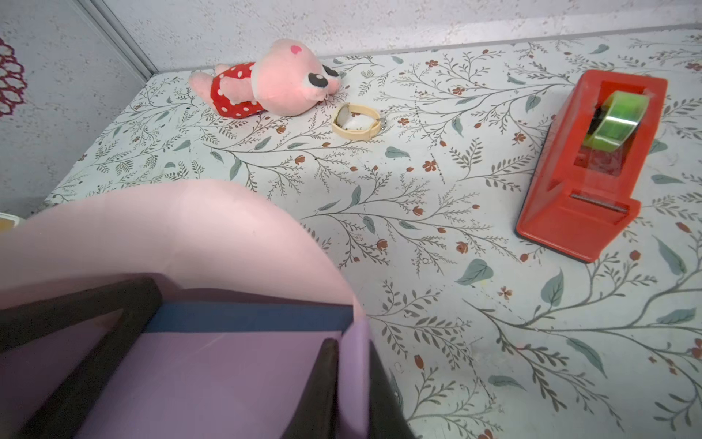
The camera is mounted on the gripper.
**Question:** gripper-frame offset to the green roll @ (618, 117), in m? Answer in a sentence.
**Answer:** In the tool frame, the offset from the fingertips to the green roll @ (618, 117) is 0.212 m to the right, 0.064 m up and 0.138 m forward.

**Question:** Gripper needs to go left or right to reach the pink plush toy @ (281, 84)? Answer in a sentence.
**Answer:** To line up with the pink plush toy @ (281, 84), the gripper must shift left.

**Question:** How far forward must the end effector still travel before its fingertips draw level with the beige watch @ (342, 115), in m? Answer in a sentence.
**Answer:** Measured along the approach axis, the fingertips are short of the beige watch @ (342, 115) by 0.295 m.

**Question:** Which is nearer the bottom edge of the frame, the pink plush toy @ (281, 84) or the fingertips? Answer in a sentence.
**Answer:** The fingertips are nearer the bottom of the frame than the pink plush toy @ (281, 84).

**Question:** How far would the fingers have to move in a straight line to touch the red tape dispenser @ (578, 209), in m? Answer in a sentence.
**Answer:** The distance from the fingertips to the red tape dispenser @ (578, 209) is 0.198 m.

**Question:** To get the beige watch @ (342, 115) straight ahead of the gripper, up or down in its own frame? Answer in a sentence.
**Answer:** For pointing at the beige watch @ (342, 115), the required vertical shift in the end effector's frame is up.

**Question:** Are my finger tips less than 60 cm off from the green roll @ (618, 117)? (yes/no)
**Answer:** Yes.

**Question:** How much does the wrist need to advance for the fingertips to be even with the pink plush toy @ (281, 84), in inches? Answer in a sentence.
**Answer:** The forward offset of the pink plush toy @ (281, 84) from the gripper's fingertips along the tool axis is 11.7 in.

